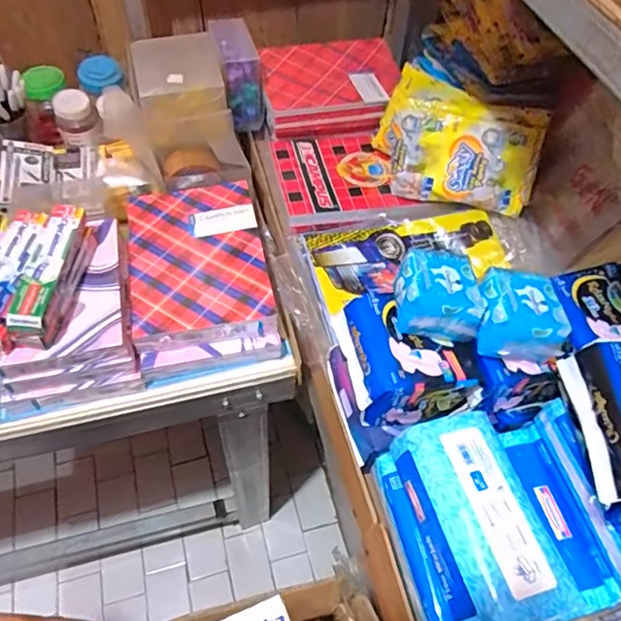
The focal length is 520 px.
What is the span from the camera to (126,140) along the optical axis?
2.649ft

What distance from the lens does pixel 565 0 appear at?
0.434 meters

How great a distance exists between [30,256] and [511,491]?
568 mm

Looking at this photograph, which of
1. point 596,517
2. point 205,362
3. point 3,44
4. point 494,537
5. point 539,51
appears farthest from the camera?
point 3,44

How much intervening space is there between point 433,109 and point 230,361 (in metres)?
0.480

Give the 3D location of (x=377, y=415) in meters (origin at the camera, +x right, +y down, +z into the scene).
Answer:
(0.071, 0.111, 0.551)

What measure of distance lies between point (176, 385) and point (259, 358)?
111 millimetres

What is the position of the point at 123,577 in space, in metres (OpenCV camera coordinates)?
(-0.445, 0.638, 1.247)

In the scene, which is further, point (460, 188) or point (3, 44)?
point (3, 44)

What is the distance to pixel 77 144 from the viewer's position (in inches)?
33.34

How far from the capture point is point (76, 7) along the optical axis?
97.2 cm

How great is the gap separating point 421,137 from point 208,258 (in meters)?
0.367

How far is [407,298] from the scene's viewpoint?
0.533 meters

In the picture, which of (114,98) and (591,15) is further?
(114,98)

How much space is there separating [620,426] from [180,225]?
22.57 inches

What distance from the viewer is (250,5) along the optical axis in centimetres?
98.9

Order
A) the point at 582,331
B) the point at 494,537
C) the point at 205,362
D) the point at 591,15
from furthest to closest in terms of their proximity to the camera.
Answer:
the point at 205,362, the point at 582,331, the point at 494,537, the point at 591,15

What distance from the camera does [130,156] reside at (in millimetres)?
812

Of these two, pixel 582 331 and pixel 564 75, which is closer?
pixel 582 331

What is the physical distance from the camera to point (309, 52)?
3.112 feet

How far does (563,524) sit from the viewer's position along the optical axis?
54.4cm

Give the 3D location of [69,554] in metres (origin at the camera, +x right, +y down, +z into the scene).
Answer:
(-0.522, 0.529, 1.131)

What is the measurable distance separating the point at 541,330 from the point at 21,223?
599 millimetres
